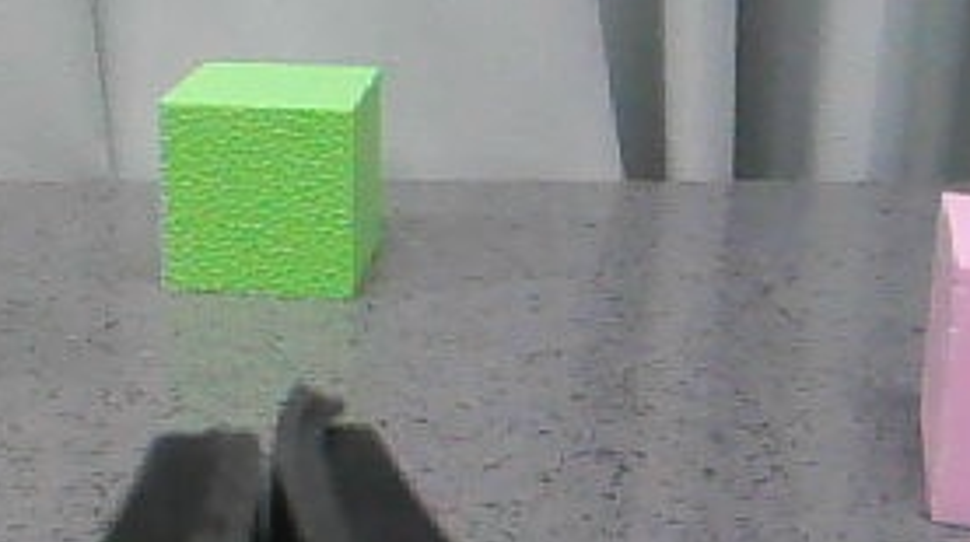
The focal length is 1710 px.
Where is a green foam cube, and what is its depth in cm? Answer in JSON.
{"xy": [271, 148], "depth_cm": 51.5}
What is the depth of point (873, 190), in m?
0.634
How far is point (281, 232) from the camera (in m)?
0.522
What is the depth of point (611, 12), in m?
0.663
